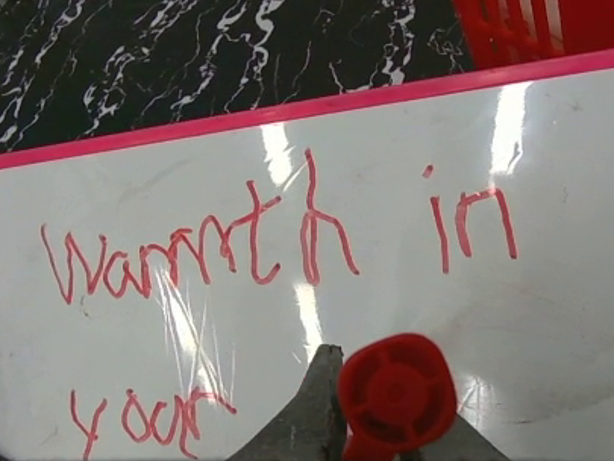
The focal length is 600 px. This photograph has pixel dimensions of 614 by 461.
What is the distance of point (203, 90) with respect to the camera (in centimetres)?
56.0

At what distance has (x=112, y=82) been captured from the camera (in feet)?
2.02

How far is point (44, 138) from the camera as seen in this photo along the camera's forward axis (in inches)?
23.77

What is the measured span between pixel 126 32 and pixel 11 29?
0.574ft

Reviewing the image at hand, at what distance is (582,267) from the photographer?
188 mm

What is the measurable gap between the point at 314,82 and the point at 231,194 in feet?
0.99

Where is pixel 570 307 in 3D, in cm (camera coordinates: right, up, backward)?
(8.9, -2.5, -19.0)

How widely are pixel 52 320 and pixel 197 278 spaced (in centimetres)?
7.5

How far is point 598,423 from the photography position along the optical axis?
0.19 metres

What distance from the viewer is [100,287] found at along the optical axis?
0.26 m

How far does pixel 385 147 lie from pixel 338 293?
0.06m

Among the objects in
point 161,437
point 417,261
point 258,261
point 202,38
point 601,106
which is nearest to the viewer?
point 601,106

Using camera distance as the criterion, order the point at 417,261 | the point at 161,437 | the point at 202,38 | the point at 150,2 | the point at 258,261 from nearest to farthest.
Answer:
the point at 417,261 < the point at 258,261 < the point at 161,437 < the point at 202,38 < the point at 150,2

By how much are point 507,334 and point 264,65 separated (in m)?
0.41

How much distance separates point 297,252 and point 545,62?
10.8cm

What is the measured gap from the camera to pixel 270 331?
0.759ft

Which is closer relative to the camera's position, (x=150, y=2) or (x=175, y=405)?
(x=175, y=405)

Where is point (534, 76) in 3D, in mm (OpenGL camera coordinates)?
(75, 51, -193)

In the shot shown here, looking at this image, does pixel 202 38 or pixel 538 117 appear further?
pixel 202 38

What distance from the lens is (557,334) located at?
192 millimetres

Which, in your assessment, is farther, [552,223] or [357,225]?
[357,225]

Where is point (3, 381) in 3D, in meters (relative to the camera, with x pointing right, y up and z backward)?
(-0.137, -0.069, -0.281)

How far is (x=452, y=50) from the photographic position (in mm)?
478
